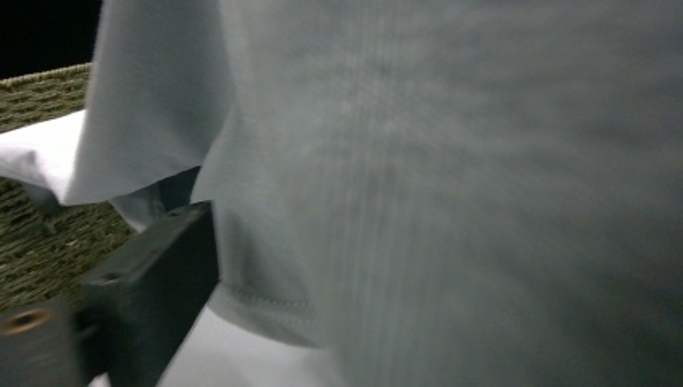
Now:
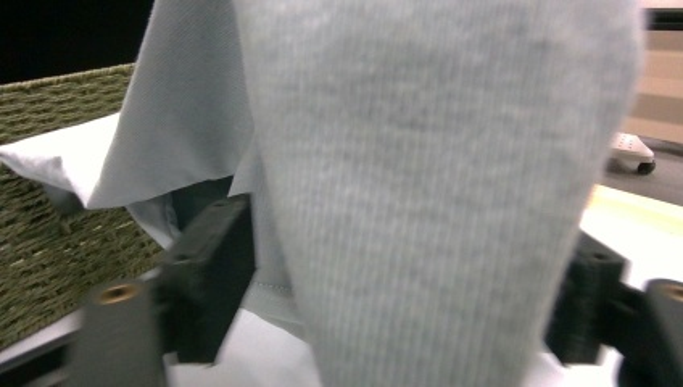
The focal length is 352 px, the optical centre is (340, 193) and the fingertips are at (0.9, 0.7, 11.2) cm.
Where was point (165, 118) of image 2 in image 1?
[140, 97]
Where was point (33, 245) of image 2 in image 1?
[15, 248]
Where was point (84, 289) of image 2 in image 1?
[74, 292]
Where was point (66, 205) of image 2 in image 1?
[50, 204]
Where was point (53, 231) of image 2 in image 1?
[37, 232]
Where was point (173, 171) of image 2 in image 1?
[155, 159]
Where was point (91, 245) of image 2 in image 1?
[79, 246]
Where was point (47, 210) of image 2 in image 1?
[28, 210]
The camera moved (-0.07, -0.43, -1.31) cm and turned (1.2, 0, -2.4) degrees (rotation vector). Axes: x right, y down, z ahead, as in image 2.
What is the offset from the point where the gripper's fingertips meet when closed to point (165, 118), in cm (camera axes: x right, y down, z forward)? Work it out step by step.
Match in image 1: (140, 97)
Lens distortion: small
With the camera's turn undone = (140, 97) rotated by (-1.2, 0, 2.4) degrees = (145, 97)
Disparity in y = 97 − 118 = -21 px
Pixels from centre = 97 − 193 = -96 px
Depth = (focal length × move down − pixels from centre × move ahead) ÷ disparity = (352 × (-0.43) − (-96) × (-1.31)) ÷ (-21) = (-151.36 − 125.76) ÷ (-21) = -277.12 ÷ (-21) = 13.2 cm
Right of the camera = (x − centre x) × depth ÷ focal length = (165 − 340) × 13.2 ÷ 352 = -6.6 cm
Down from the camera = (y − centre y) × depth ÷ focal length = (118 − 193) × 13.2 ÷ 352 = -2.8 cm
From the fingertips = (right, down, depth) − fingertips = (-6.6, -2.8, 13.2) − (0.9, 0.7, 11.2) = (-7.5, -3.5, 2.0) cm
Would closing now pinch that exact spot? no
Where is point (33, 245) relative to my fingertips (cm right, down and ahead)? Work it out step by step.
Match in image 1: (15, 248)
Lens distortion: small
With the camera's turn undone = (15, 248) rotated by (-1.2, 0, 2.4) degrees = (12, 242)
Disparity in x = 12 − 33 = -21 px
Pixels from centre = 12 − 340 = -328 px
Depth = (focal length × move right − pixels from centre × move ahead) ÷ disparity = (352 × (-0.07) − (-328) × (-1.31)) ÷ (-21) = (-24.64 − 429.68) ÷ (-21) = -454.32 ÷ (-21) = 21.6 cm
Right of the camera ≈ -19.1 cm
Down from the camera ≈ 3.3 cm
From the fingertips = (right, down, depth) − fingertips = (-19.1, 3.3, 21.6) − (0.9, 0.7, 11.2) = (-20.0, 2.6, 10.4) cm
Would closing now pinch that exact spot? no
